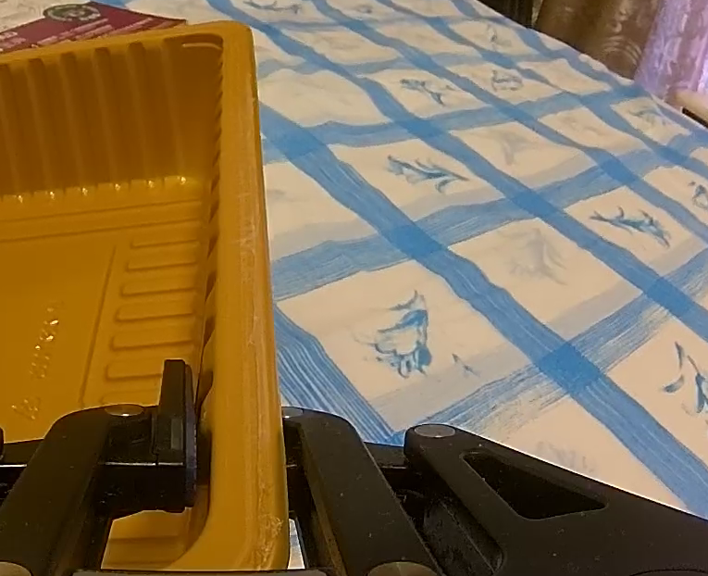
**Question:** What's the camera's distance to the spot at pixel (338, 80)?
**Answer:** Around 53.6 centimetres

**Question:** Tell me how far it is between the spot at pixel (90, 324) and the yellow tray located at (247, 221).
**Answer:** Around 9.8 centimetres

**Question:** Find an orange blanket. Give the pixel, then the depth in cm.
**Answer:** I'd need a view that shows the orange blanket, and this one doesn't.

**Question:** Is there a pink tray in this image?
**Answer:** No

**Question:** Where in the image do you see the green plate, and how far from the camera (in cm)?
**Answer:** I can't tell, because I don't see any green plate.

